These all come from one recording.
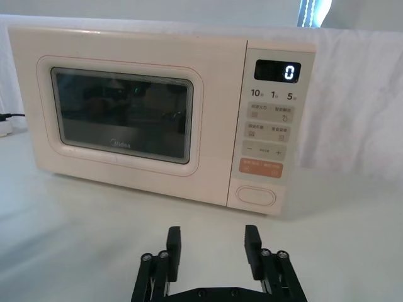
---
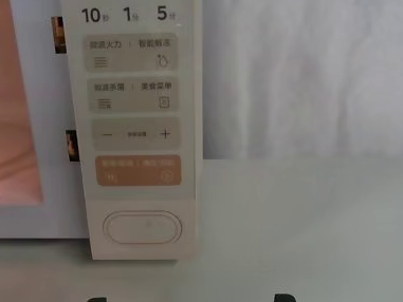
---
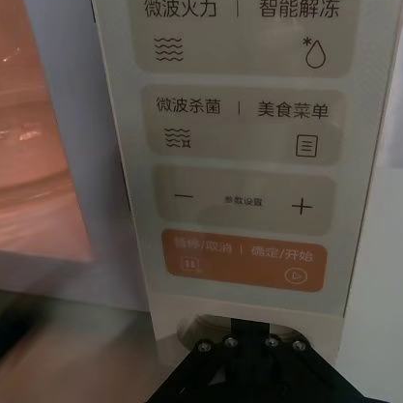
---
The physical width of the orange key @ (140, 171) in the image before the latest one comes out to two centimetres.
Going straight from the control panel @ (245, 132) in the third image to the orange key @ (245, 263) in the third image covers five centimetres.
